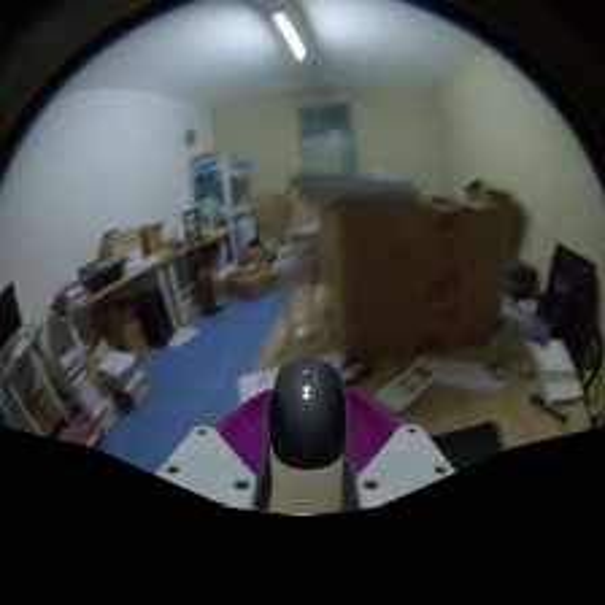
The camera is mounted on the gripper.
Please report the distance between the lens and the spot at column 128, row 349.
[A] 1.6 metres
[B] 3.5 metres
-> A
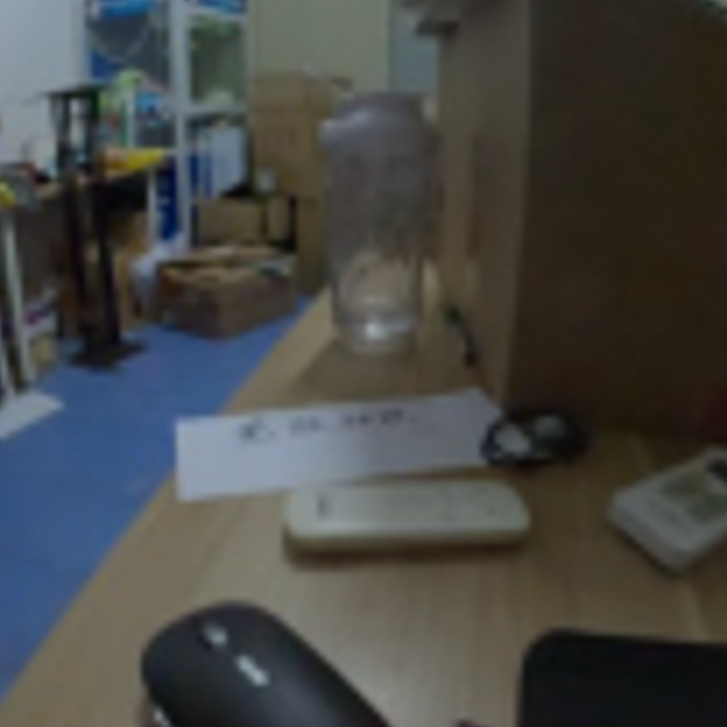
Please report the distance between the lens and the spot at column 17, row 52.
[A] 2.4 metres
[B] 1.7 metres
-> A
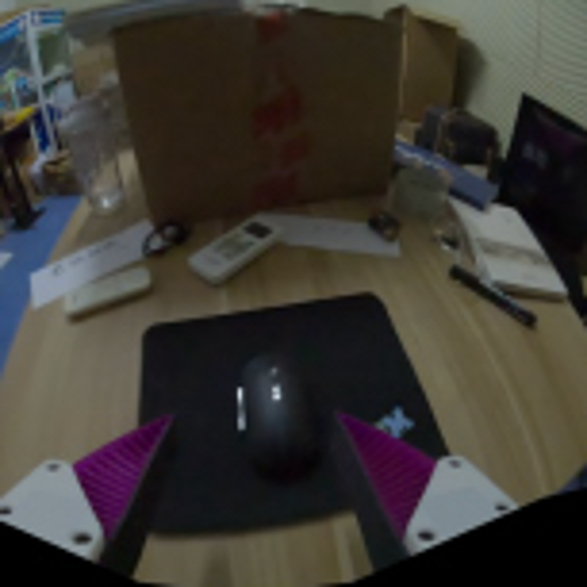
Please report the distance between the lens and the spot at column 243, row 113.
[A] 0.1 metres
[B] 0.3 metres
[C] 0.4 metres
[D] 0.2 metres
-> C
